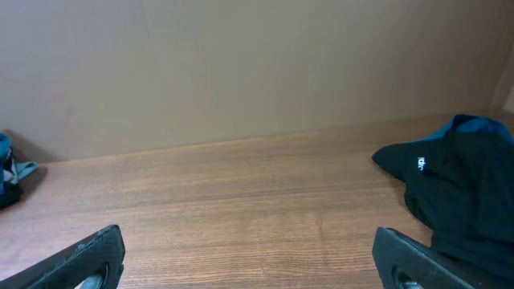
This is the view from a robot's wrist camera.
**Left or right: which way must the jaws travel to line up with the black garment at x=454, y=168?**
right

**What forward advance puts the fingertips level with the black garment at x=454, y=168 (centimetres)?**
24.7

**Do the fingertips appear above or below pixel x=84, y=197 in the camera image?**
below

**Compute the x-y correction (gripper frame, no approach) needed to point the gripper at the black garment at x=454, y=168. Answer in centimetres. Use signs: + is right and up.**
28.0, -11.2

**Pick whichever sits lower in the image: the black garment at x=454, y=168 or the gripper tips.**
the gripper tips

